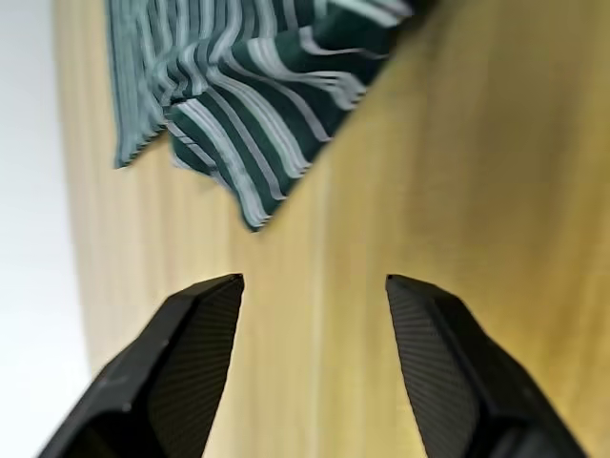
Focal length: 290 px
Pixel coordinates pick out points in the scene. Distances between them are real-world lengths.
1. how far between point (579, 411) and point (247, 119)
About 0.207 meters.
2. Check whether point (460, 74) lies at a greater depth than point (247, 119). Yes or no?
no
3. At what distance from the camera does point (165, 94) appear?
It's roughly 0.232 meters from the lens.
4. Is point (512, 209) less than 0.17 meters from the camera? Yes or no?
yes
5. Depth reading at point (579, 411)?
Somewhere near 0.105 meters.
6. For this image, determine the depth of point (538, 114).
That's 0.099 meters.
